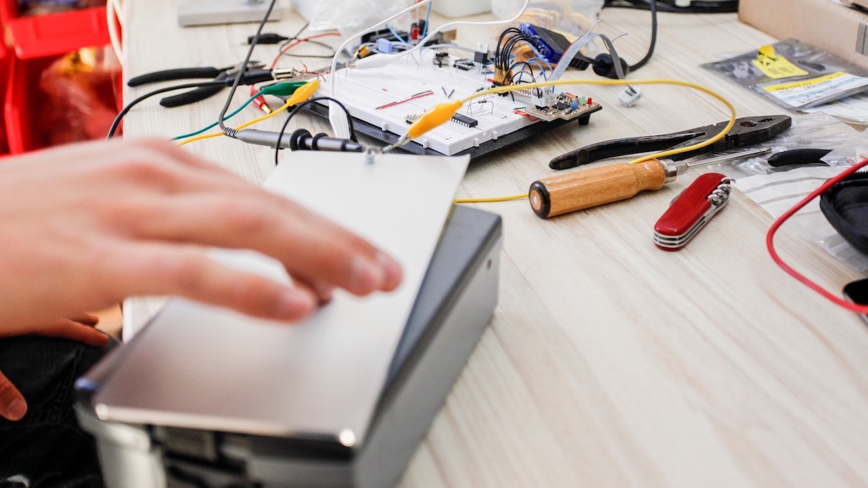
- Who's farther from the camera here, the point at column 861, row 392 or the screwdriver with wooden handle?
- The screwdriver with wooden handle
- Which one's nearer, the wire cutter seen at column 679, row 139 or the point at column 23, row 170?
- The point at column 23, row 170
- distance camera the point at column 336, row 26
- About 1116 millimetres
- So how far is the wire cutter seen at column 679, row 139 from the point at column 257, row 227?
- About 412 millimetres
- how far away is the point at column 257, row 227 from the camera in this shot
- About 559 millimetres
